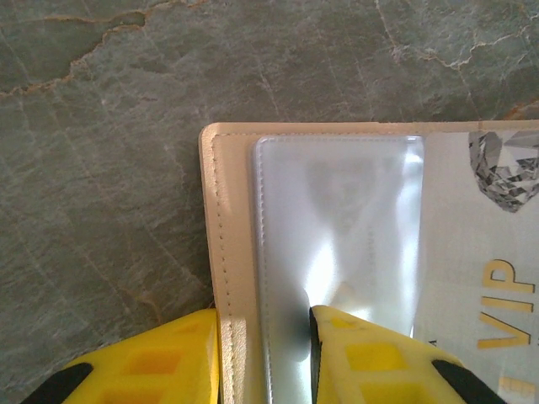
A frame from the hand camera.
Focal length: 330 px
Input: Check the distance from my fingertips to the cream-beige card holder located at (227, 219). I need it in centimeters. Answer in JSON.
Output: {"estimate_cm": 3.3}
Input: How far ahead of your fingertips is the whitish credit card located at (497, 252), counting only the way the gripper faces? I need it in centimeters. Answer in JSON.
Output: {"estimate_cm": 3.1}
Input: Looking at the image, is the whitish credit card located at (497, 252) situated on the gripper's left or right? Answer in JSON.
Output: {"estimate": "right"}
